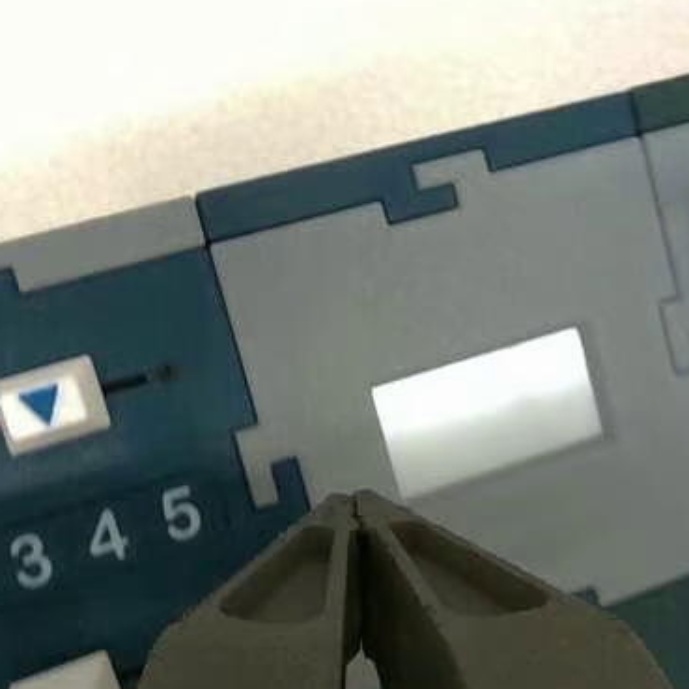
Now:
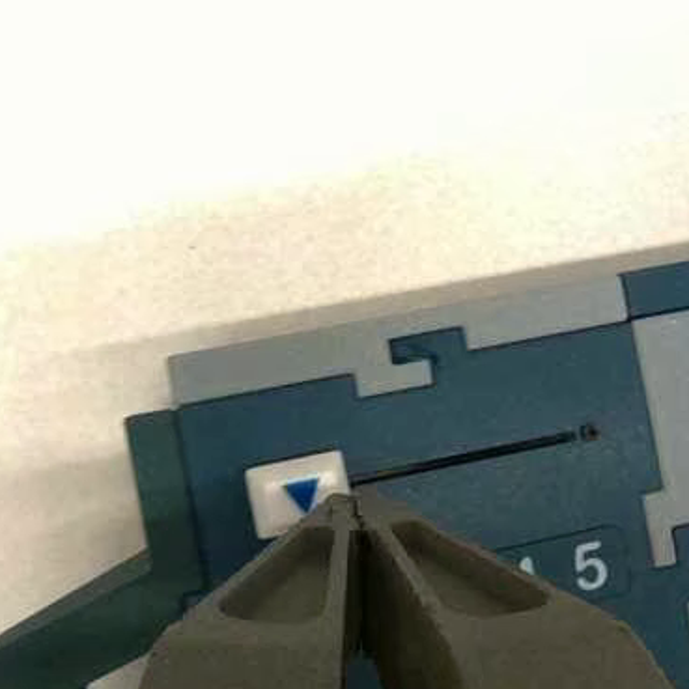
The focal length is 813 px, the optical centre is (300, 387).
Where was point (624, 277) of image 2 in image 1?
[198, 199]
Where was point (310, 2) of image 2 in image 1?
out of view
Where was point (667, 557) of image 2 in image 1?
[269, 496]
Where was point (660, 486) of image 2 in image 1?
[254, 421]
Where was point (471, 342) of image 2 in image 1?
[24, 284]
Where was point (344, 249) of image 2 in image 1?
[8, 186]
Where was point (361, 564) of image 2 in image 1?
on the gripper
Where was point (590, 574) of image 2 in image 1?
[182, 521]
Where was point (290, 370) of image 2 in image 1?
out of view
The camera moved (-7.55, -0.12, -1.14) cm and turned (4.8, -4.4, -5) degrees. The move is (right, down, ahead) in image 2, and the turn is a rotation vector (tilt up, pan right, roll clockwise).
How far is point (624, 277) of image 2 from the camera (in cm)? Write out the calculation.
Match in image 1: (198, 199)
Lens distortion: small
With the camera's turn undone = (198, 199) rotated by (-4.8, 4.4, 5) degrees = (275, 265)
Shift in x = 275 − 624 = -349 px
Pixels from centre = 275 − 300 = -25 px
Depth = (focal length × move right − pixels from centre × move ahead) / shift = (813 × (-7.55) − (-25) × (-1.14)) / (-349) = (-6138.15 − 28.5) / (-349) = -6166.65 / (-349) = 17.7 cm
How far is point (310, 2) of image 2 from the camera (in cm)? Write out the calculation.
Match in image 1: out of view, so can't triangulate
Depth by eye ≈ 25.7 cm
